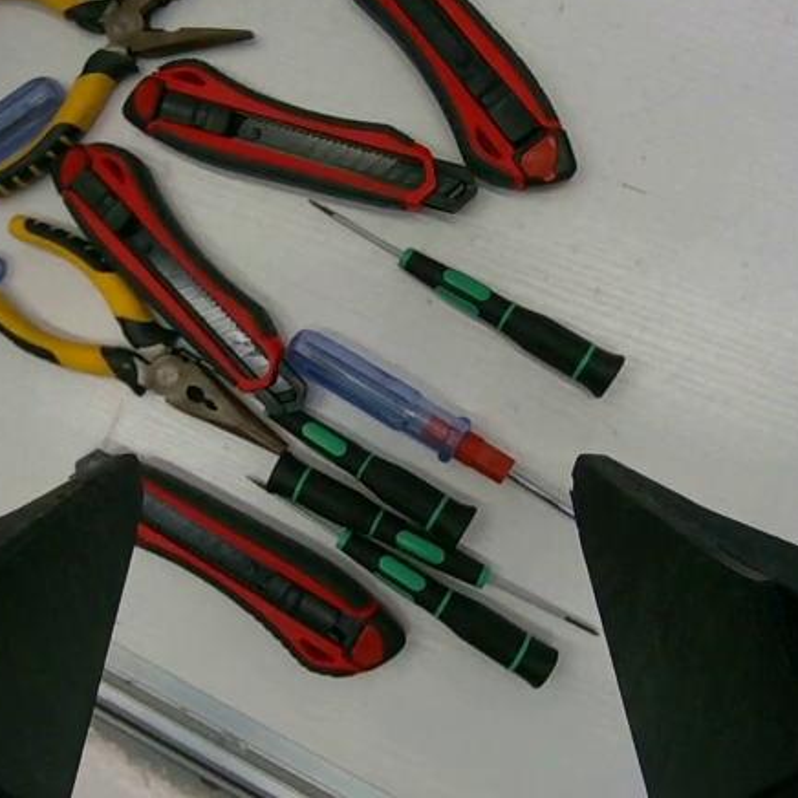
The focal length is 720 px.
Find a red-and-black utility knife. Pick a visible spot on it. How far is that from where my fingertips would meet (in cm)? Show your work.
Where the fingertips would meet: pixel (352, 477), depth: about 14.9 cm
Red-and-black utility knife: pixel (253, 570), depth: about 29.7 cm
Forward = object depth - fingertip depth = 29.7 - 14.9 = 14.8 cm
Right of the fingertips: about -4.3 cm
Down from the fingertips: about 6.2 cm
Distance = sqrt(forward^2 + right^2 + down^2) = sqrt(14.8^2 + (-4.3)^2 + 6.2^2) = 16.6 cm
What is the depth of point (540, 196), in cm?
29.4
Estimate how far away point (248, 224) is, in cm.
31.7
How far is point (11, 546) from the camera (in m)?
0.10
